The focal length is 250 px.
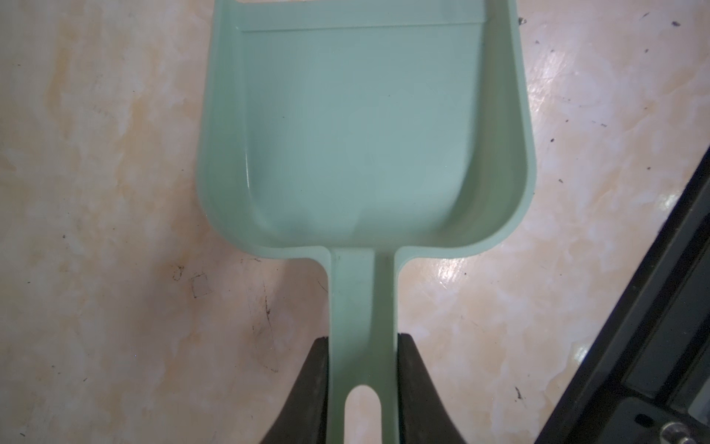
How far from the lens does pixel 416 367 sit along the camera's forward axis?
0.076 metres

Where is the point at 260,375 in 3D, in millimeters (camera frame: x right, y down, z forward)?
(-62, 97, 157)

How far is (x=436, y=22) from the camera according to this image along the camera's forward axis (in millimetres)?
131

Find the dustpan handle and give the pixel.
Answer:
(363, 307)

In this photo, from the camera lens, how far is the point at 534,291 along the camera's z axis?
0.144 meters

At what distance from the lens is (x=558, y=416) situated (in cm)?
15.6

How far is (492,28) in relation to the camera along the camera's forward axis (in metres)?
0.130

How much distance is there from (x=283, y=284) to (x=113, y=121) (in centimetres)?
13.3

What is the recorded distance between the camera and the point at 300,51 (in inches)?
5.36

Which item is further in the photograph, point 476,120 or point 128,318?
point 128,318

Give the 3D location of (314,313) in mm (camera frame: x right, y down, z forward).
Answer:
(-26, 58, 151)

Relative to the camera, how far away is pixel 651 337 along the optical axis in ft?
0.468

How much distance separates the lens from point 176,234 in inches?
5.90

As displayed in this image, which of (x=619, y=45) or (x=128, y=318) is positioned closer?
(x=619, y=45)

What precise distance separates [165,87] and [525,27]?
19.9 centimetres

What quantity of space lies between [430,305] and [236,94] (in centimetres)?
15.8

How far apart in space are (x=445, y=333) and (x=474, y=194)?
0.079 m
